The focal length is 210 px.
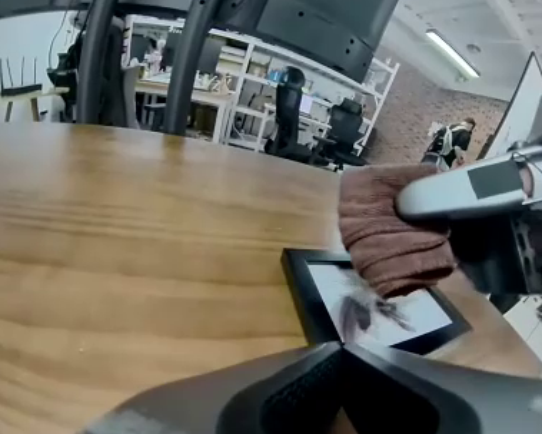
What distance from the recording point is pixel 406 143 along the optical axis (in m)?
3.843

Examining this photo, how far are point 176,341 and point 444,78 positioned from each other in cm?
502.7

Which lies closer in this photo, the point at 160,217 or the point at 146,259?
the point at 146,259

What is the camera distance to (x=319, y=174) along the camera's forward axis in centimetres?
45.0

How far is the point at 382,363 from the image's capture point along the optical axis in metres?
0.067

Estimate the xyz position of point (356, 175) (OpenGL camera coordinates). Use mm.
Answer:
(60, 31, -144)

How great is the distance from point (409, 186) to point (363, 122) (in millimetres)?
3467

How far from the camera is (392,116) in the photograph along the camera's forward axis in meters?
3.987

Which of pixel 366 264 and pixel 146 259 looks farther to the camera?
pixel 146 259

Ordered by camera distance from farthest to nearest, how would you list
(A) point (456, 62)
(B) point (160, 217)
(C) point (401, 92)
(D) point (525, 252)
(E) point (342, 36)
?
(C) point (401, 92)
(A) point (456, 62)
(E) point (342, 36)
(B) point (160, 217)
(D) point (525, 252)

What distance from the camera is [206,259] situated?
16.6 centimetres

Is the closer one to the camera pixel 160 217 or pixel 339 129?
pixel 160 217

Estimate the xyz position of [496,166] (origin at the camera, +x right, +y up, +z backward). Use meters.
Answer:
(0.123, 0.032, -0.078)

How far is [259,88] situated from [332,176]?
3.371 m

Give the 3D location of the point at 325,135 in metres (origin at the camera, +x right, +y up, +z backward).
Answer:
(0.668, 1.078, -2.682)

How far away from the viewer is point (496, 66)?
5.785ft

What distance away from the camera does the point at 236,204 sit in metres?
0.251

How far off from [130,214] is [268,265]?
133 millimetres

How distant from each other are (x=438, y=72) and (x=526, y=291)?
481.1cm

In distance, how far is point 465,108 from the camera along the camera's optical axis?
8.682ft

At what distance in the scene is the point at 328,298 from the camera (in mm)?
136

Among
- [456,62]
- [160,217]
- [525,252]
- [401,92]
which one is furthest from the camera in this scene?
[401,92]

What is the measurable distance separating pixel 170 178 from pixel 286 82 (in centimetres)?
182.8
